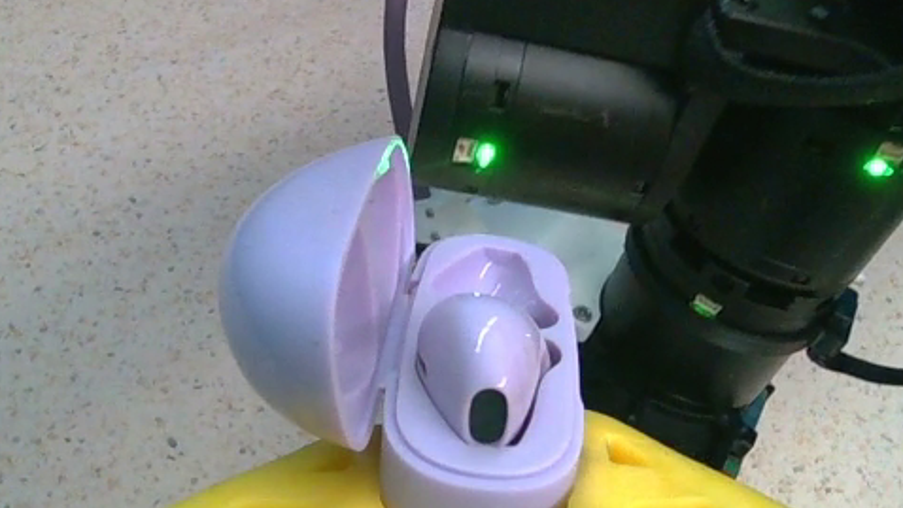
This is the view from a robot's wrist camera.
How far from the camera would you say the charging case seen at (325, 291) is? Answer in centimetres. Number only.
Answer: 6.5
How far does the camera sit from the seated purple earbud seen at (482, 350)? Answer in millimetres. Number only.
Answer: 68
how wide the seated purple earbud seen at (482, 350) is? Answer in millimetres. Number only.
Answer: 12
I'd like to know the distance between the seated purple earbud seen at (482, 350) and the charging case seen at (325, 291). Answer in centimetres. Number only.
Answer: 1.5
